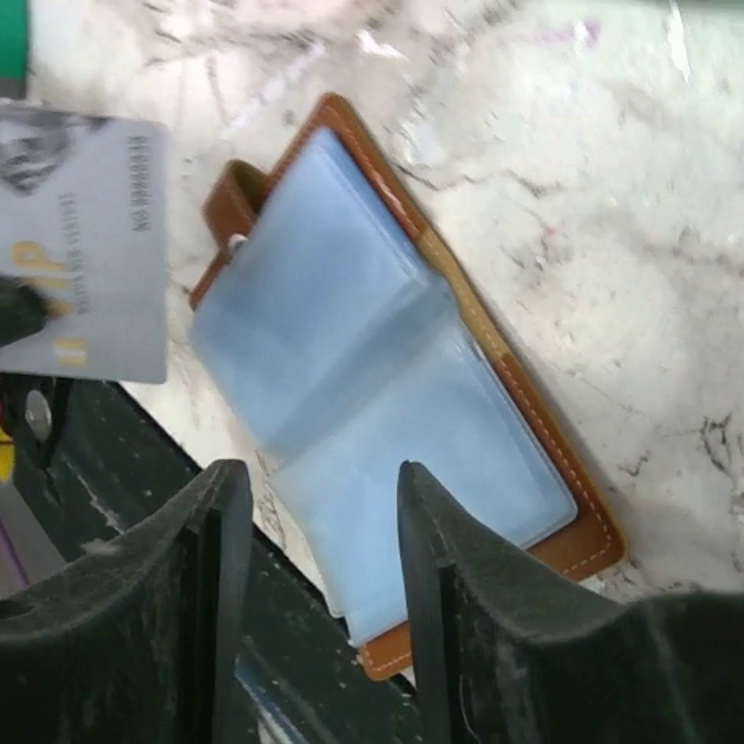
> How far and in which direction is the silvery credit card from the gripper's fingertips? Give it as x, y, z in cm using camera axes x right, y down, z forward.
(-6.2, -6.4, 0.2)
